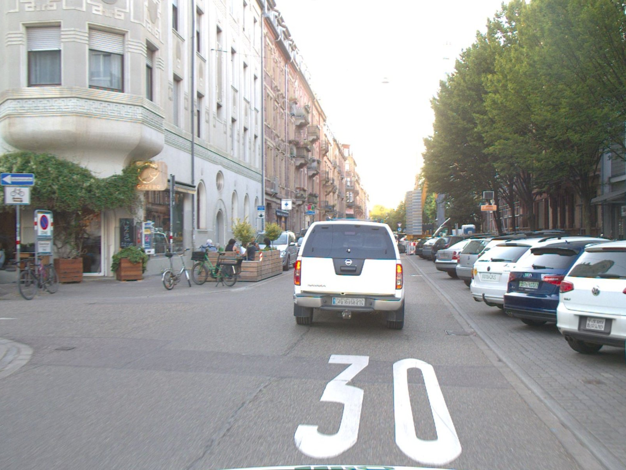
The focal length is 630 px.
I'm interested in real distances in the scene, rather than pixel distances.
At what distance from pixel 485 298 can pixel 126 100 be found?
12.1 m

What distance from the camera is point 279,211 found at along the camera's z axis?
157 ft

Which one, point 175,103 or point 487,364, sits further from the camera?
point 175,103

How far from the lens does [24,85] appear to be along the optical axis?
18309 mm

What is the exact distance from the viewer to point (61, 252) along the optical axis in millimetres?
19001

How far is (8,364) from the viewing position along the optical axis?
732 cm

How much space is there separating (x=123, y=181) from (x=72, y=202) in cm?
210

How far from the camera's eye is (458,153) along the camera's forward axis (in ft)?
117

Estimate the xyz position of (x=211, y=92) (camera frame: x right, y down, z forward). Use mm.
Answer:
(-4781, -6421, 29800)

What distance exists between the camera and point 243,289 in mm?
17160

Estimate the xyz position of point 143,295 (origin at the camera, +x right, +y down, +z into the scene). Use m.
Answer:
(-4.21, 1.44, 15.70)

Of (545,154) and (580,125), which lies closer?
(580,125)

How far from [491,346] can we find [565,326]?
1.35m

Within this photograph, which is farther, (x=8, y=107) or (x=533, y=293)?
(x=8, y=107)

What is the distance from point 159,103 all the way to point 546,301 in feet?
49.1

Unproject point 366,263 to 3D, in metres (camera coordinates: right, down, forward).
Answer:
(0.82, 0.42, 9.70)

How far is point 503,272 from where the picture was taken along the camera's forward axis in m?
12.2

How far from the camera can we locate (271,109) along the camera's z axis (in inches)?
1780

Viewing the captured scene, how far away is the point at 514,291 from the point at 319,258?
11.4 feet

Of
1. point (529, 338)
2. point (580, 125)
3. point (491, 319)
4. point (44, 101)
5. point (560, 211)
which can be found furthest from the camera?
point (560, 211)

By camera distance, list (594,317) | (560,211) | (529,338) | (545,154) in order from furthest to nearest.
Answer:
(560,211) > (545,154) > (529,338) > (594,317)

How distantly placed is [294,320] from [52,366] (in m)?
4.75

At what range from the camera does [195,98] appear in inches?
1079
